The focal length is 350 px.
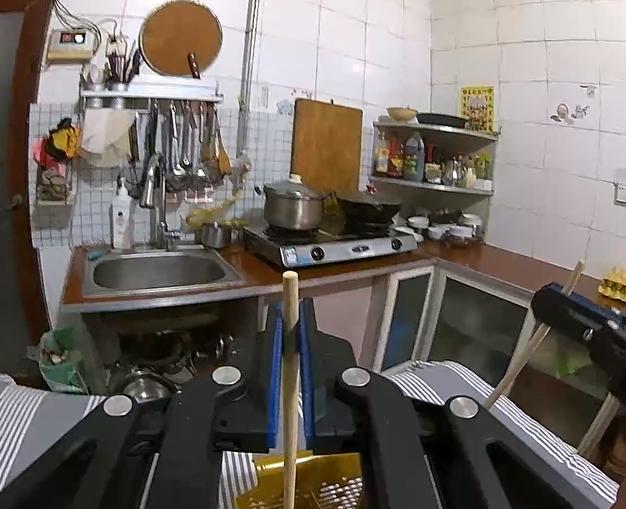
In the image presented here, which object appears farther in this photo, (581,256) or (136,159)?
(581,256)

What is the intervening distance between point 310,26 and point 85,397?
178.1 cm

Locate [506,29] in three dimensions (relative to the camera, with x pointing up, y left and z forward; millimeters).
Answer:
(1290, -1187, 1511)

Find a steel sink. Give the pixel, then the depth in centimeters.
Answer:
[160, 271], 110.1 centimeters

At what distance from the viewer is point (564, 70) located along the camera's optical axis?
129.6 centimetres

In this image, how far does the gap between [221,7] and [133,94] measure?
59.0 cm

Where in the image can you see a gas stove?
(329, 248)

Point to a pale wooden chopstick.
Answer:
(288, 429)

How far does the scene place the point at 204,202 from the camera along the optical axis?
1.432 m

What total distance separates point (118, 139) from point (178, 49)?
1.561 feet

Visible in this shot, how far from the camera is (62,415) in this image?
399 mm

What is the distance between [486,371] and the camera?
140.1 cm

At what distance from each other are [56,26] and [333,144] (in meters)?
1.446

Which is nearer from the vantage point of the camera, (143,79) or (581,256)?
(143,79)

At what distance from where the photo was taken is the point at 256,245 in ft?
4.419

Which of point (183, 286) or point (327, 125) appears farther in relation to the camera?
point (327, 125)

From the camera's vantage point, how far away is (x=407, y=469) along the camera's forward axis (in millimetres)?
53

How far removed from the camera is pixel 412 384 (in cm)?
62.8

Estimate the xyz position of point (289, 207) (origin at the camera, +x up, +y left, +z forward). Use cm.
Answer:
(17.3, 8.7, 128.2)

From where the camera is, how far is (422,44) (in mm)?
1946
